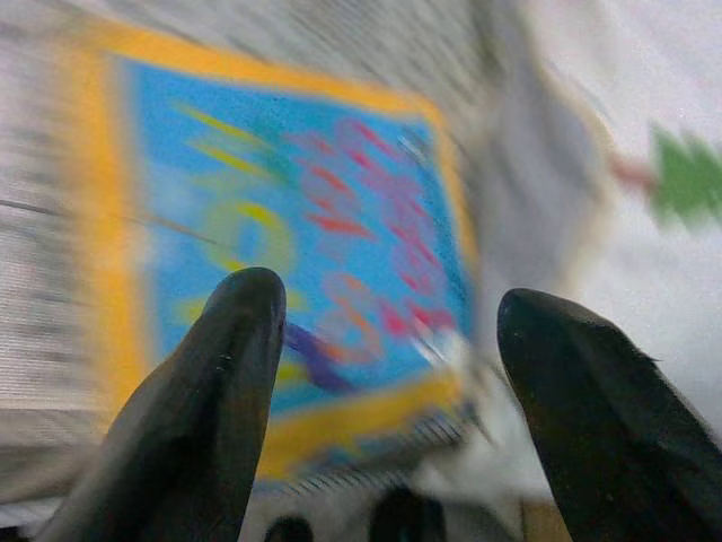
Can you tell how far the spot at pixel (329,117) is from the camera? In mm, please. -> 212mm
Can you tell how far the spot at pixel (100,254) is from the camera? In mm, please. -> 147mm
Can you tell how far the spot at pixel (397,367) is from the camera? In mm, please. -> 210mm
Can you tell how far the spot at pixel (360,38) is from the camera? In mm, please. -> 237mm
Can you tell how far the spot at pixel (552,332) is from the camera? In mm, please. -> 81mm
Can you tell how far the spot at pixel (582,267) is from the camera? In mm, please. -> 212mm
